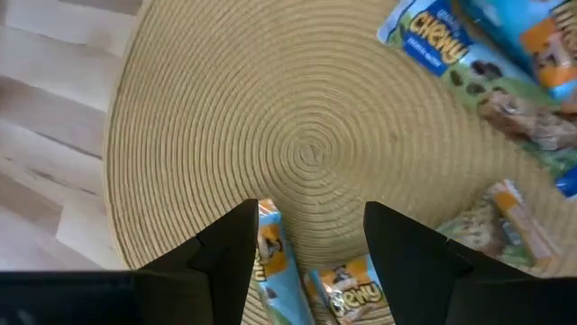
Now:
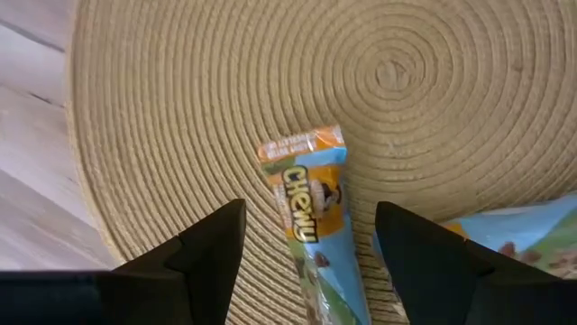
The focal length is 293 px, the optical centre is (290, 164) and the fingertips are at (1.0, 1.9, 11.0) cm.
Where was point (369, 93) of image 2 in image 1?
[297, 168]
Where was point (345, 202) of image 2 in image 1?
[288, 249]
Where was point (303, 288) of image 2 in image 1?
[266, 314]
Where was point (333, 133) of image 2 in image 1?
[268, 203]
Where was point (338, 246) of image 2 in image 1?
[282, 282]
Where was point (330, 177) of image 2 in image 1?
[270, 233]
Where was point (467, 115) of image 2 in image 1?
[364, 177]
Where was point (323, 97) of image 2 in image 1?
[268, 174]
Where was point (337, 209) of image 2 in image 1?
[279, 255]
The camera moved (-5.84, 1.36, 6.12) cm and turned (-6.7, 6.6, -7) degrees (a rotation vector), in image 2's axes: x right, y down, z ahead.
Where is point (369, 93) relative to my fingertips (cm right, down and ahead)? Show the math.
Match in image 1: (297, 168)
Lens distortion: small
With the camera's turn undone = (297, 168) rotated by (6.7, -6.6, 7) degrees = (265, 132)
Disparity in x = 265 − 369 = -104 px
Pixels from centre = 265 − 290 = -25 px
Depth = (focal length × move right − pixels from centre × move ahead) / disparity = (293 × (-5.84) − (-25) × 6.12) / (-104) = (-1711.12 − (-153)) / (-104) = -1558.12 / (-104) = 15.0 cm
Right of the camera = (x − centre x) × depth / focal length = (369 − 290) × 15.0 / 293 = 4.0 cm
Down from the camera = (y − centre y) × depth / focal length = (93 − 164) × 15.0 / 293 = -3.6 cm
From the fingertips = (right, down, depth) − fingertips = (4.0, -3.6, 15.0) − (1.0, 1.9, 11.0) = (3.0, -5.5, 4.0) cm
Between the fingers? no
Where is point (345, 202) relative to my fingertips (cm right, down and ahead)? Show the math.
Match in image 1: (288, 249)
Lens distortion: small
With the camera's turn undone = (288, 249) rotated by (6.7, -6.6, 7) degrees = (246, 211)
Disparity in x = 246 − 345 = -99 px
Pixels from centre = 246 − 290 = -44 px
Depth = (focal length × move right − pixels from centre × move ahead) / disparity = (293 × (-5.84) − (-44) × 6.12) / (-99) = (-1711.12 − (-269.28)) / (-99) = -1441.84 / (-99) = 14.6 cm
Right of the camera = (x − centre x) × depth / focal length = (345 − 290) × 14.6 / 293 = 2.7 cm
Down from the camera = (y − centre y) × depth / focal length = (202 − 164) × 14.6 / 293 = 1.9 cm
From the fingertips = (right, down, depth) − fingertips = (2.7, 1.9, 14.6) − (1.0, 1.9, 11.0) = (1.7, 0.0, 3.6) cm
Between the fingers? no
